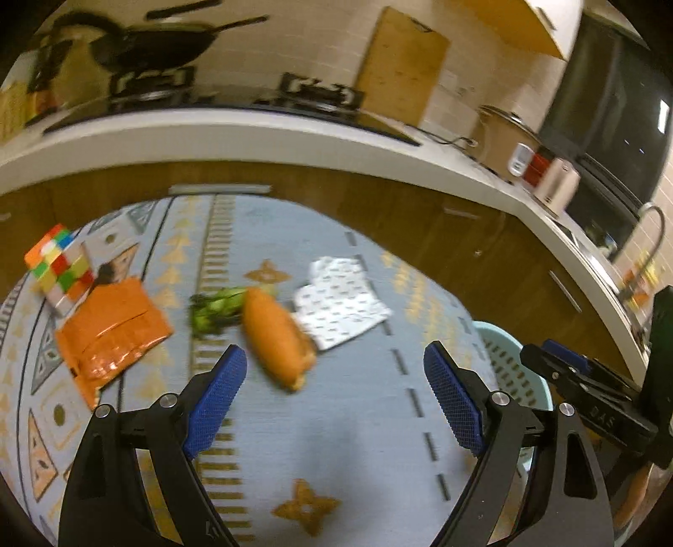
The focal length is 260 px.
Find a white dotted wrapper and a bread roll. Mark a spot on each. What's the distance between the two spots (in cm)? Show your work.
White dotted wrapper: at (341, 305), depth ≈ 22.8 cm
Bread roll: at (278, 337), depth ≈ 17.2 cm
Offset in the image plane ≈ 4.7 cm
Depth offset = 22.8 - 17.2 = 5.6 cm
Distance = √(offset in the image plane² + depth offset²) = √(4.7² + 5.6²) = 7.3 cm
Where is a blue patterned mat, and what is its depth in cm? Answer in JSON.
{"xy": [349, 442], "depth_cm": 15.8}
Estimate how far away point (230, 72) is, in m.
0.564
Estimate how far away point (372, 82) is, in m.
0.714
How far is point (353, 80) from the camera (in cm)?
71.5
